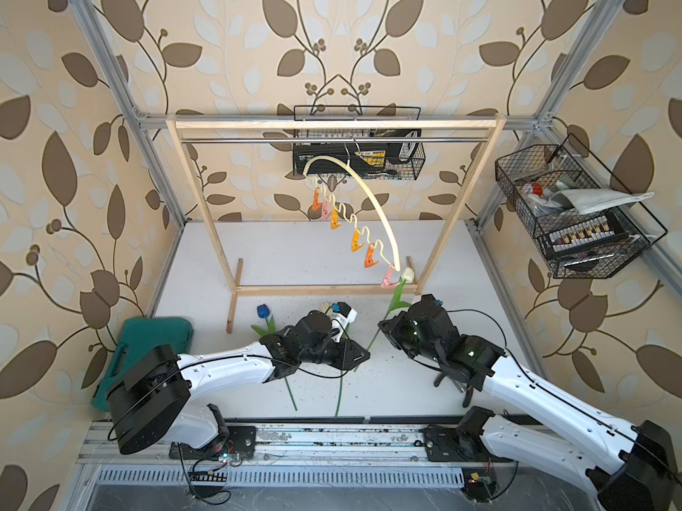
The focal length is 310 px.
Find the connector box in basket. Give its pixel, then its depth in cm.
(560, 239), 70.9 cm
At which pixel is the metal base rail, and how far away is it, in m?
(298, 443), 0.767 m
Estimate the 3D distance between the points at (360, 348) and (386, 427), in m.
0.226
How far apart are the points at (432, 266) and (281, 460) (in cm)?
63.2
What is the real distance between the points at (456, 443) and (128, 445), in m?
0.695
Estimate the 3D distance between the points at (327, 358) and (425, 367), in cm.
21.1
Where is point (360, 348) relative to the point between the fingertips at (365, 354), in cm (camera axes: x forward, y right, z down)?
-3.6, -1.7, -2.3
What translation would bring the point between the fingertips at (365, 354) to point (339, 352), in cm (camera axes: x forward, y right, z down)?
-7.4, -6.8, -2.7
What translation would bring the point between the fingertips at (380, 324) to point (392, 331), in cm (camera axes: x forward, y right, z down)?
-11.1, 0.3, -1.0
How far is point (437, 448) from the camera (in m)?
0.744
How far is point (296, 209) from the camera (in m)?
1.227
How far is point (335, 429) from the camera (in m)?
0.785
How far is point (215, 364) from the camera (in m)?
0.502
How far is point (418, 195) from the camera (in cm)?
116.7
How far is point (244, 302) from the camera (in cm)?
100.8
